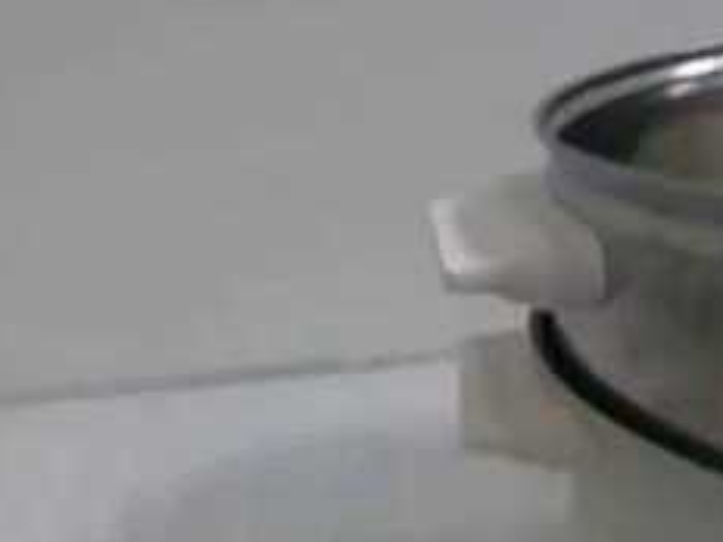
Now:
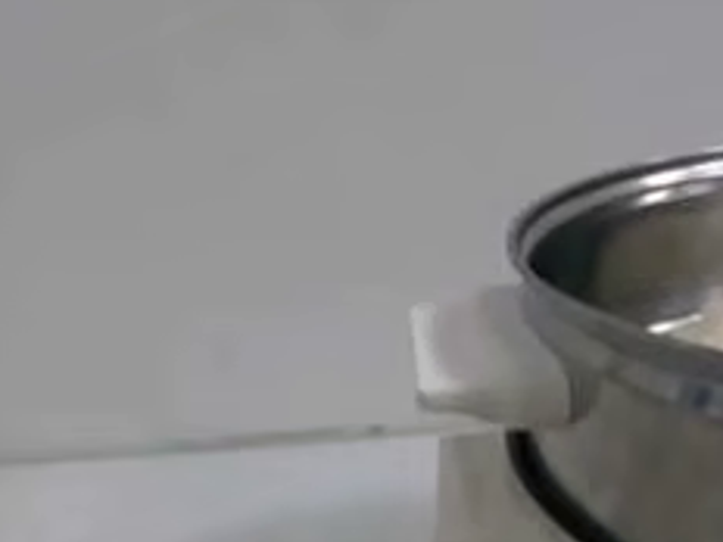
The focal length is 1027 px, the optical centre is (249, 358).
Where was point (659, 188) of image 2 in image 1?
[688, 79]
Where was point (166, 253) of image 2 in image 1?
[164, 182]
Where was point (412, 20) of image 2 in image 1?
out of view
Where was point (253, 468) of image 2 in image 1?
[257, 401]
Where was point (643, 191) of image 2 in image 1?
[672, 82]
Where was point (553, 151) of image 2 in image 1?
[561, 66]
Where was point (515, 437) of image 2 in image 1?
[542, 322]
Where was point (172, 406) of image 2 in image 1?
[173, 341]
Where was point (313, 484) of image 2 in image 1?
[319, 414]
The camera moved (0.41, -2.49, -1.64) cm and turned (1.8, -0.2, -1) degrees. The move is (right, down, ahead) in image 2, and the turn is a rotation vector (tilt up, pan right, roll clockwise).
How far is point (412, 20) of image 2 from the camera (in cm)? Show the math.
In image 1: out of view, so can't triangulate
Depth by eye ~ 62.0 cm
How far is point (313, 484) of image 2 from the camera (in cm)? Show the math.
In image 1: (319, 414)
Lens distortion: small
With the camera's turn undone = (319, 414) rotated by (-1.8, 0.2, 1) degrees = (321, 448)
Disparity in y = 448 - 484 = -36 px
Pixels from centre = 448 - 358 = 90 px
Depth = (focal length * move down - pixels from centre * move ahead) / disparity = (1027 * (-2.49) - 90 * (-1.64)) / (-36) = (-2557.23 - (-147.6)) / (-36) = -2409.63 / (-36) = 66.9 cm
